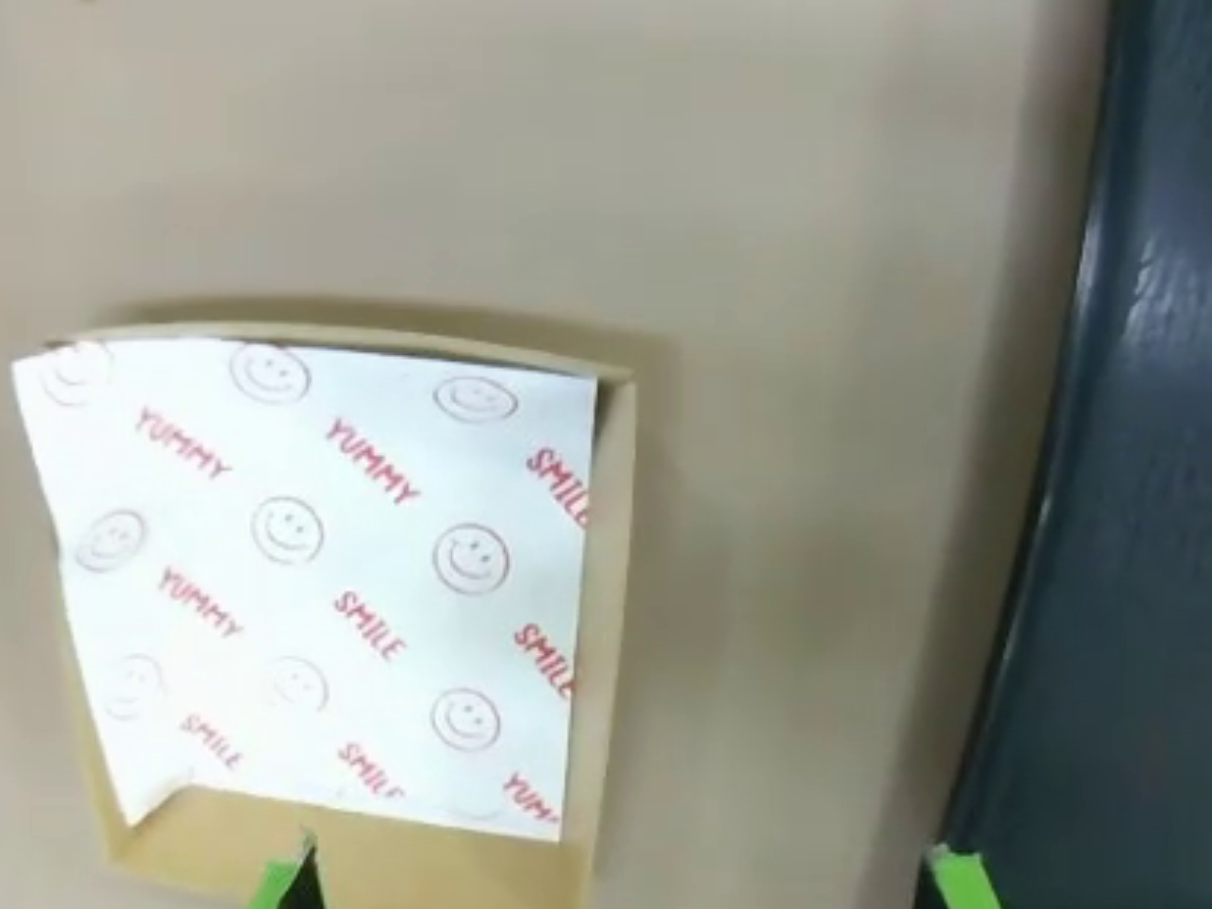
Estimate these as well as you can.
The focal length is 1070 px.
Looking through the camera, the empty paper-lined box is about 10.1 inches away.
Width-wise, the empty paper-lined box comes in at 5.3 inches.
